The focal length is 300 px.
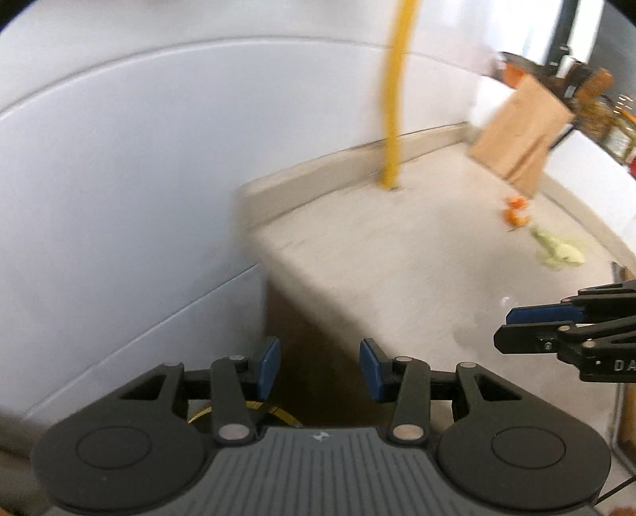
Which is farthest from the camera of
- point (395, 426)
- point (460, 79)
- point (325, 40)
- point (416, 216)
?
point (460, 79)

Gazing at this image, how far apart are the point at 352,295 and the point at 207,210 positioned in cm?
14.1

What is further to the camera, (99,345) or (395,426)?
(99,345)

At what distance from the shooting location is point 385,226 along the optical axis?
29.7cm

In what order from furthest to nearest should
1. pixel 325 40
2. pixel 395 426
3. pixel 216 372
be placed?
1. pixel 325 40
2. pixel 216 372
3. pixel 395 426

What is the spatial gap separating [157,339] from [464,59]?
614mm

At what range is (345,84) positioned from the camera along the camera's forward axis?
0.24 meters

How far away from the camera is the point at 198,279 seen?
0.909 feet

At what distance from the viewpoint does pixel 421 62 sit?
0.29m

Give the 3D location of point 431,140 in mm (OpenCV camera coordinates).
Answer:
(186, -231, 434)

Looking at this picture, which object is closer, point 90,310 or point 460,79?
point 90,310

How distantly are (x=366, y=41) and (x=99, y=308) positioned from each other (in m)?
0.35

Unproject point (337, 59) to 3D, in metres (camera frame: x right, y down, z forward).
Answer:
(0.015, -0.197, 0.213)

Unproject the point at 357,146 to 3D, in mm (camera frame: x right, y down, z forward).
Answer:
(44, -156, 324)

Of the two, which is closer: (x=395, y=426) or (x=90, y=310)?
(x=395, y=426)

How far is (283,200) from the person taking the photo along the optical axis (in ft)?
0.89

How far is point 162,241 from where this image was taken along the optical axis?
21.5 centimetres

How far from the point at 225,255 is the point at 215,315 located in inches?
3.45

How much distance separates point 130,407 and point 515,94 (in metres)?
0.60

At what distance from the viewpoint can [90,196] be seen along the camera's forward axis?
14.3cm

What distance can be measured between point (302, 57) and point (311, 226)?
0.16 m

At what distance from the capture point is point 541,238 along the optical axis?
34.1cm

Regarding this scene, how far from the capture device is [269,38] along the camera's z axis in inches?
6.26
